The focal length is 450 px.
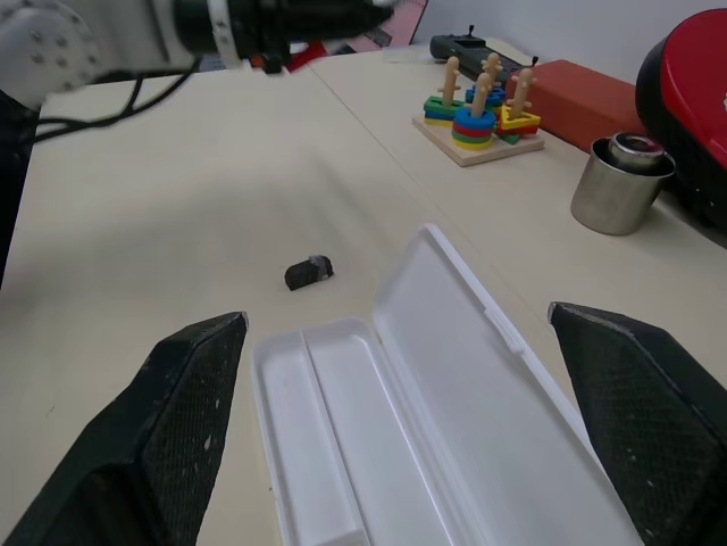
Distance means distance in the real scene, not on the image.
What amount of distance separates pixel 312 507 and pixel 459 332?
12.6 cm

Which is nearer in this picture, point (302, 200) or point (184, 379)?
point (184, 379)

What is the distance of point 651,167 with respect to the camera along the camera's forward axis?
41.5cm

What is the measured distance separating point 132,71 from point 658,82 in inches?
18.82

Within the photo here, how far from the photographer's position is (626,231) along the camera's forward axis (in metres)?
0.44

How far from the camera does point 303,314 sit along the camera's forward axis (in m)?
0.35

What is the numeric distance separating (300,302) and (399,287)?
9.3cm

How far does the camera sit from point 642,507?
0.07m

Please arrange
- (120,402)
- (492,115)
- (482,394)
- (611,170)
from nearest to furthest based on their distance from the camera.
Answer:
(120,402), (482,394), (611,170), (492,115)

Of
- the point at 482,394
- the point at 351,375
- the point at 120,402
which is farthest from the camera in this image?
the point at 351,375

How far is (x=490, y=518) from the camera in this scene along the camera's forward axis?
228 mm

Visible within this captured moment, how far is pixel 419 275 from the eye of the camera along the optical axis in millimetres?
285

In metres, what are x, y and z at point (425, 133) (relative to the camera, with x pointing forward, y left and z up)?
(0.584, -0.083, 0.180)

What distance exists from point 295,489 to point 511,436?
124mm

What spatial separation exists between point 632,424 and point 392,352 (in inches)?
9.56

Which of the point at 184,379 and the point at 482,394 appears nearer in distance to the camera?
the point at 184,379

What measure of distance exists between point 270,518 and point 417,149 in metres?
0.44

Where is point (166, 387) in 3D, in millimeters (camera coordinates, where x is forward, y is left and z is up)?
(65, 29, -17)

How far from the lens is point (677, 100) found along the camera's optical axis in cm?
43.0

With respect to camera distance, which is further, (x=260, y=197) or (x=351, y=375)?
(x=260, y=197)

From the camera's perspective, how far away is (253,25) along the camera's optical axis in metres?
0.28

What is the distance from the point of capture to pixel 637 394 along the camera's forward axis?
7.1 cm

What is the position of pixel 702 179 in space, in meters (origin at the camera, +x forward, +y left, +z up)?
(0.426, -0.327, 0.088)
